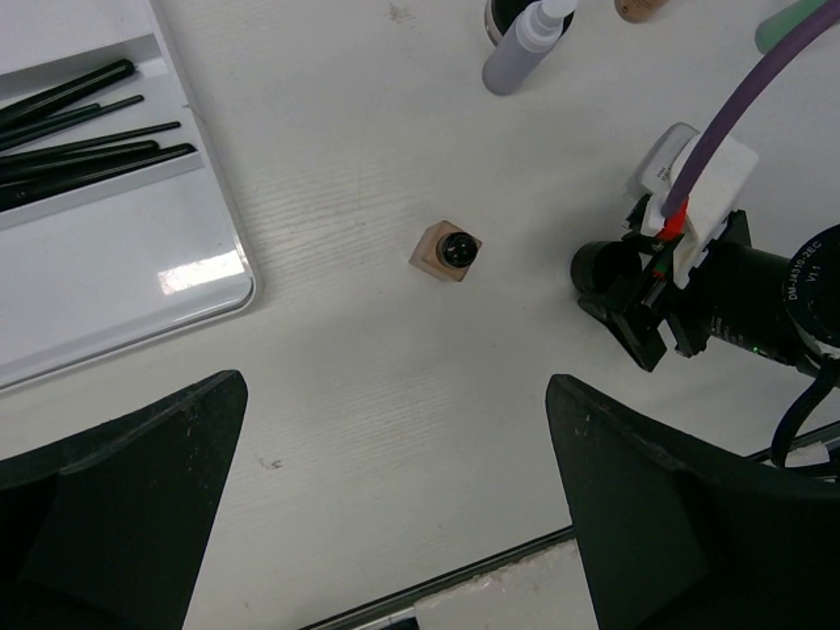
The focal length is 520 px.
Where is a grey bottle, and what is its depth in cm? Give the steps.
Pixel: (515, 53)
Opposite edges: (508, 29), (545, 54)
Size in pixels = sqrt((545 - 508)**2 + (54 - 29)**2) = 45 px
Real size ~ 2.9 cm
Distance from the camera = focal length * real size / size in pixels = 520 * 2.9 / 45 = 33.5 cm
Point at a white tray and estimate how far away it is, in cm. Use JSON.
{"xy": [118, 276], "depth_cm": 36.4}
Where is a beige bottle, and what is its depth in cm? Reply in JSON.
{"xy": [446, 250], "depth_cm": 30.9}
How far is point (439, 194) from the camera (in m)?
0.399
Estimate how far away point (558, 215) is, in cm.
41.5
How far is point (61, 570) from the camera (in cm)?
7.3
